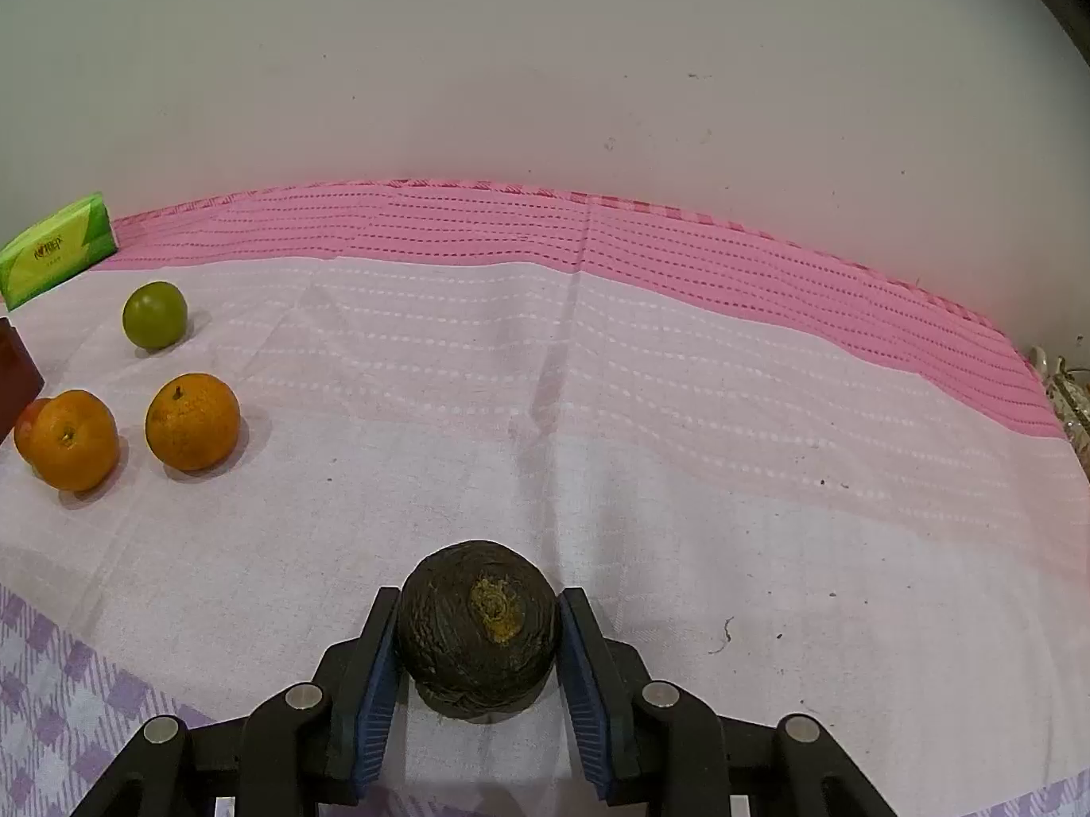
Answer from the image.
(1) Determine whether the dark avocado is narrower than 2 centimetres. Write 1 for yes and 0 for no.
Solution: 0
(2) Compute the norm of the vector from the dark avocado seen at (476, 625) to the small green fruit seen at (154, 314). Round it. Write numbers in words.
Solution: twenty-two centimetres
(3) please estimate depth for the small green fruit
Round it. Write numbers in words.
Solution: nineteen centimetres
(4) Compute the depth of the dark avocado in camera coordinates. Round it. Write numbers in words.
Solution: ten centimetres
